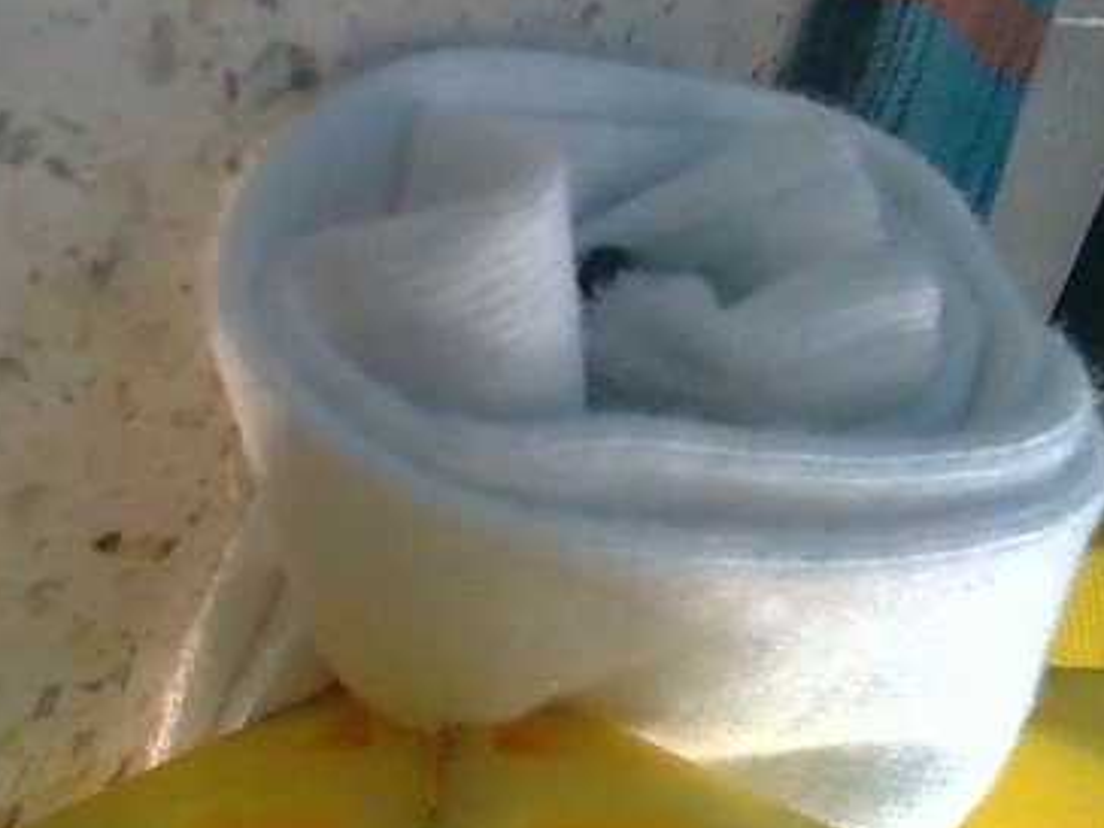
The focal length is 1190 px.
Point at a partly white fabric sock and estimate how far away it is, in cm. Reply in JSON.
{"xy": [759, 504], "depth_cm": 6.7}
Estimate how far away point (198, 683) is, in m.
0.080
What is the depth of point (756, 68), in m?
0.122
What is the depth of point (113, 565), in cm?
6.9
